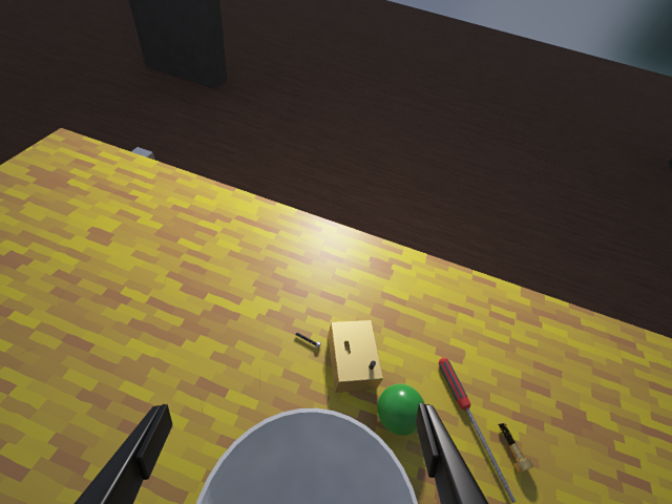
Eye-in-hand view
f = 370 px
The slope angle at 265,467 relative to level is 44 deg.
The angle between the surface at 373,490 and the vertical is 43 deg.
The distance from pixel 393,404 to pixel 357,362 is 5.0 centimetres.
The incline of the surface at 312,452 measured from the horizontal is 43 deg.
